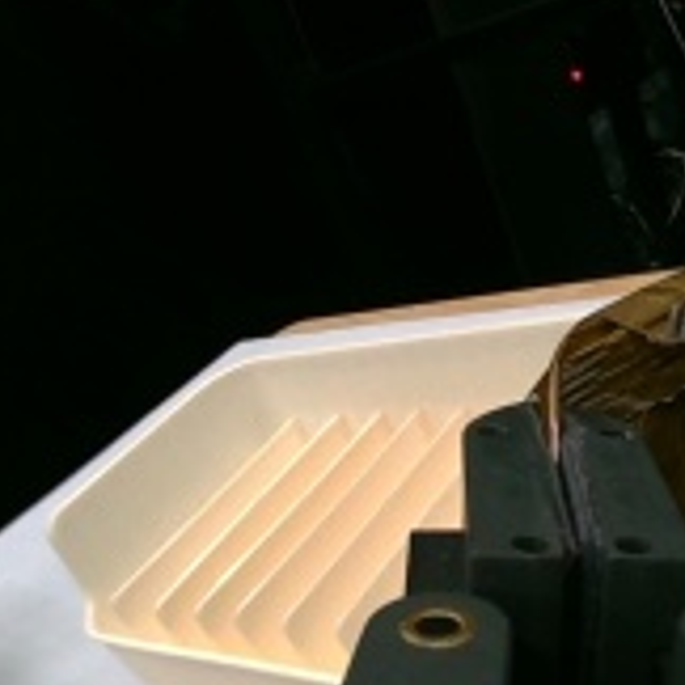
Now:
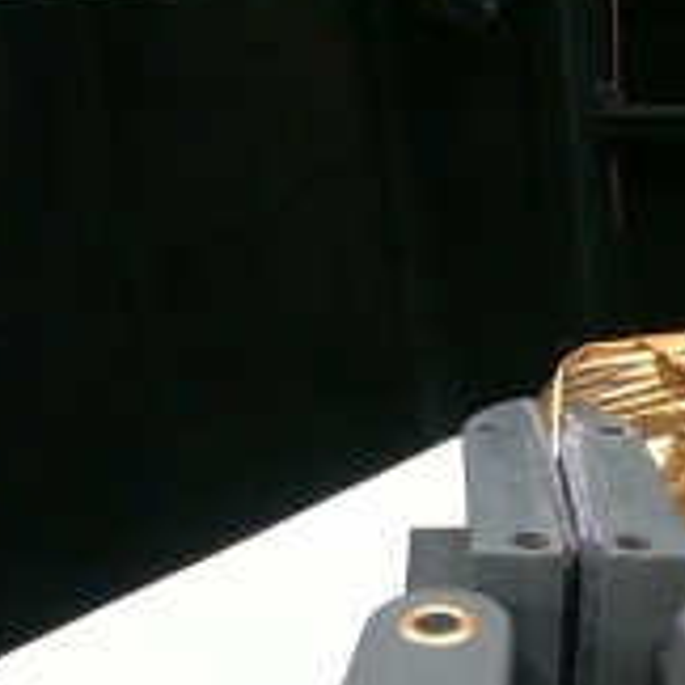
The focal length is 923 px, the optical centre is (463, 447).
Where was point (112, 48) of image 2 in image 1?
out of view
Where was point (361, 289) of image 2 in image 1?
[153, 305]
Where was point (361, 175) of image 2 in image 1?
[116, 204]
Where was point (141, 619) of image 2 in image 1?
[24, 539]
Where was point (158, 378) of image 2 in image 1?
out of view
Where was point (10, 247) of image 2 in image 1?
out of view
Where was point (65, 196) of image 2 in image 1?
out of view
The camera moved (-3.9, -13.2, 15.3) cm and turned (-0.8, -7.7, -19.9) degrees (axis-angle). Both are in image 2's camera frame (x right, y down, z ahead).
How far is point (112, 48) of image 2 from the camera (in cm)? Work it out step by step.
In image 1: out of view, so can't triangulate
Depth by eye ≈ 104.3 cm
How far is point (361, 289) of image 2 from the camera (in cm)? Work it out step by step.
In image 1: (153, 305)
Lens distortion: small
With the camera's turn undone = (153, 305) rotated by (0.8, 7.7, 19.9) degrees = (349, 223)
Parallax in y = 223 - 289 = -66 px
Pixels from centre = 223 - 447 = -224 px
Depth = (focal length * move down - pixels from centre * move ahead) / parallax = (923 * (-13.2) - (-224) * 15.3) / (-66) = (-12183.6 - (-3427.2)) / (-66) = -8756.4 / (-66) = 132.7 cm
